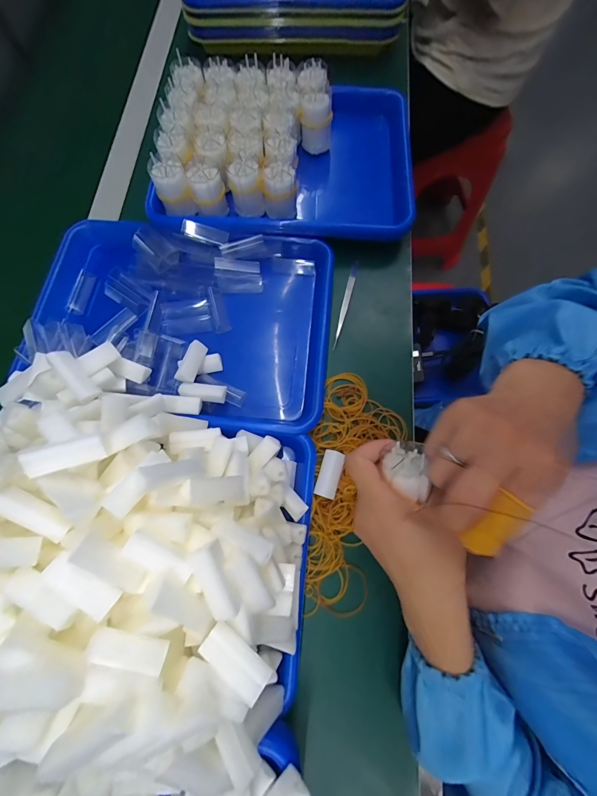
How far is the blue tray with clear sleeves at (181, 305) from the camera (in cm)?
38.3
